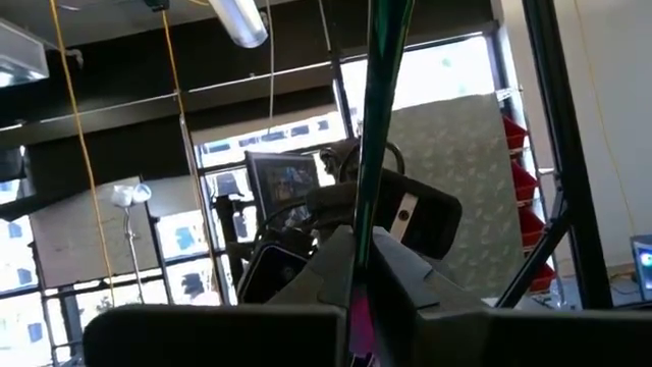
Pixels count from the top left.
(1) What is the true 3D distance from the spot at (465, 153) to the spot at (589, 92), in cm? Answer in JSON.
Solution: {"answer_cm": 98.4}
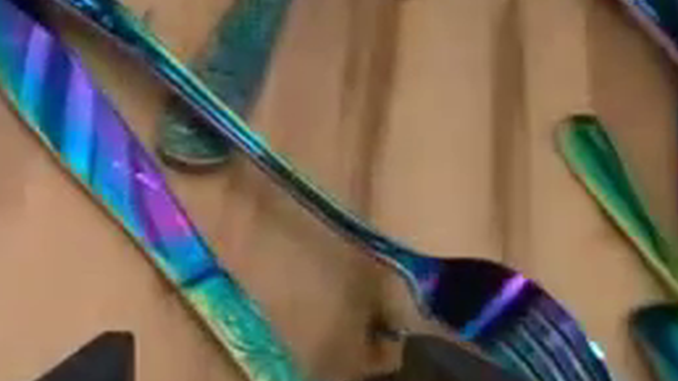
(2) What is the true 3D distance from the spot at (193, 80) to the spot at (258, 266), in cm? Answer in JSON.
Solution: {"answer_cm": 5.0}
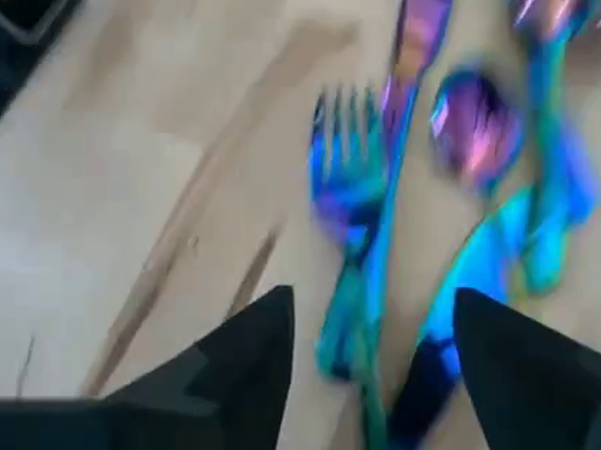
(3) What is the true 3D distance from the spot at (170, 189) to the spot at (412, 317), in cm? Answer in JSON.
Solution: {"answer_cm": 10.6}
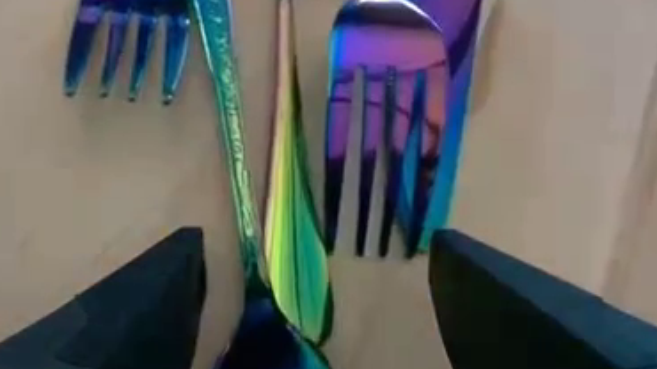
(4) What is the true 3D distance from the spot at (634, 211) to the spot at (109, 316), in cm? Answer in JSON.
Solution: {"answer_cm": 11.4}
